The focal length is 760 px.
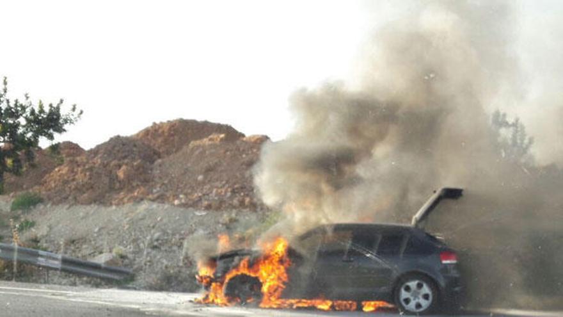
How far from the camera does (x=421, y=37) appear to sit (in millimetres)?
18234

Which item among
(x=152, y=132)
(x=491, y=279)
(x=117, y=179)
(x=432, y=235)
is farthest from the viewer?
(x=152, y=132)

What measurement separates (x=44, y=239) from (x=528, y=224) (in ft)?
47.5

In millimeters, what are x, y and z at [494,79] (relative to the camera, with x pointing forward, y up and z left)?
(17953, 1872, -5021)

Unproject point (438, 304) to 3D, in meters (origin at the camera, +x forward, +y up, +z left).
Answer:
(11.57, -2.22, -2.39)

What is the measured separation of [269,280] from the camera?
461 inches

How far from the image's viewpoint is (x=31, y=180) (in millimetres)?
31266

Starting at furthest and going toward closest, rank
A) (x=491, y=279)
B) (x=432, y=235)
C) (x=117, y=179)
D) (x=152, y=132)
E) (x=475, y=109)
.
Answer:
(x=152, y=132), (x=117, y=179), (x=475, y=109), (x=491, y=279), (x=432, y=235)

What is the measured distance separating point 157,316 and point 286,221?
3.73 meters

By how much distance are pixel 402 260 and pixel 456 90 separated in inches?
269

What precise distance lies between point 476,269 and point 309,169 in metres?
3.86

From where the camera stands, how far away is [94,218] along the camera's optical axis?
24344 mm

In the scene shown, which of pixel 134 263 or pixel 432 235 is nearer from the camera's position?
pixel 432 235

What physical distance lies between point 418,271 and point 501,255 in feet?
12.5

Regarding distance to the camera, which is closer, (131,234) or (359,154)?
(359,154)

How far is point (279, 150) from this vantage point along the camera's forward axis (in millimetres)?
16203

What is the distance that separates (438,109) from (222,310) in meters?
8.09

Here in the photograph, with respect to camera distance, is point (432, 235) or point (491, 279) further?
point (491, 279)

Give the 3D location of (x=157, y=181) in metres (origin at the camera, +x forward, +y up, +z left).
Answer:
(27.02, -0.82, 4.42)

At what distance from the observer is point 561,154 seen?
1855 cm

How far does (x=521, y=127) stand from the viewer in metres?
18.9

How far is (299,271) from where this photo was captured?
1170 cm

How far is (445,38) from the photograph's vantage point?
18.1 metres
